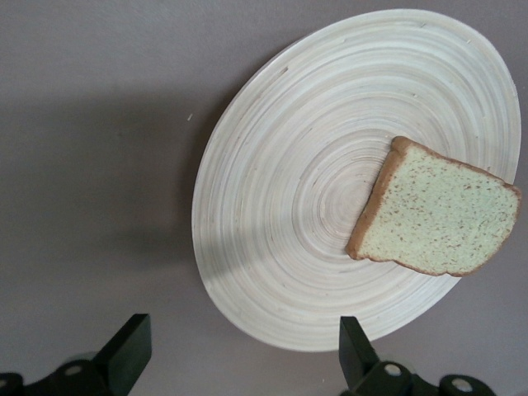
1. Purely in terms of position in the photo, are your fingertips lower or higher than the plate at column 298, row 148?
In the photo, the fingertips appear lower than the plate at column 298, row 148.
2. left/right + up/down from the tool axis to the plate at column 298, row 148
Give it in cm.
I'd say 3.4 centimetres to the right and 9.6 centimetres up.
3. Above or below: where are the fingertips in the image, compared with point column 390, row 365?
The fingertips appear above point column 390, row 365 in the image.
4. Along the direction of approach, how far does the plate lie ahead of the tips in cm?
About 8.9 centimetres, forward only.
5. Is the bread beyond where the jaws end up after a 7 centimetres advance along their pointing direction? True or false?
true
